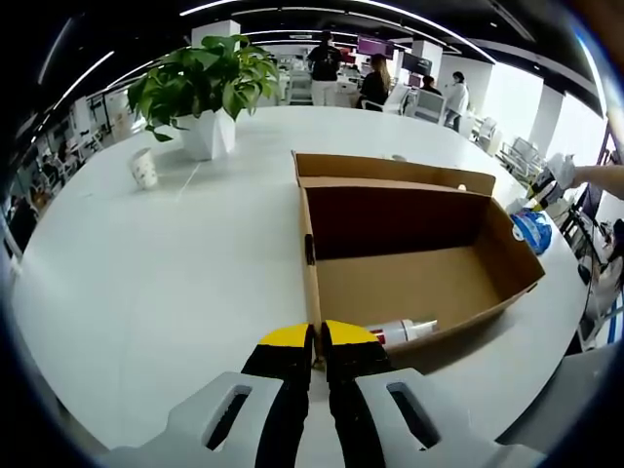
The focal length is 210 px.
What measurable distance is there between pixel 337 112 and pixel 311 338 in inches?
36.03

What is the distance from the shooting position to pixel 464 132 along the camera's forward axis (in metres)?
2.708

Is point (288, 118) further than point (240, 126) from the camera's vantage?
Yes

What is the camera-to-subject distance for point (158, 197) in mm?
330

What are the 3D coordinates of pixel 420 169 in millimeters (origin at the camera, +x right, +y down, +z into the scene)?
(204, -127, 362)

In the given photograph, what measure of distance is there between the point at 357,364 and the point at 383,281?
0.563ft

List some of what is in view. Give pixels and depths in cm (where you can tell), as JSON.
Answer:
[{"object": "white tube", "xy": [401, 332], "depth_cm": 16.2}, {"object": "cup", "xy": [142, 168]}, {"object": "potted plant", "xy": [204, 92], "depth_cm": 28.4}, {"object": "white table", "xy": [147, 284], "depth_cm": 20.0}, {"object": "open shoe box", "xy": [409, 263], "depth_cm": 24.9}]

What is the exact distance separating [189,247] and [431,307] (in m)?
0.327

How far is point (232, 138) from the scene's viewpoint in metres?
0.471

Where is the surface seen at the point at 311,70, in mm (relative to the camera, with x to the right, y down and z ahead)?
(-100, -2162, 2118)

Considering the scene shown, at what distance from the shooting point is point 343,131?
0.601 m

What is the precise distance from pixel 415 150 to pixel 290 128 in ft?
1.318

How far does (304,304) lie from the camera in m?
0.208

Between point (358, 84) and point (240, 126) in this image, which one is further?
point (358, 84)

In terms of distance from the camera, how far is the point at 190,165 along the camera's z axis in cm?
41.9

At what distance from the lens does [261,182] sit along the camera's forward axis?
364 millimetres

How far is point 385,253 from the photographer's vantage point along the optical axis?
0.852 feet
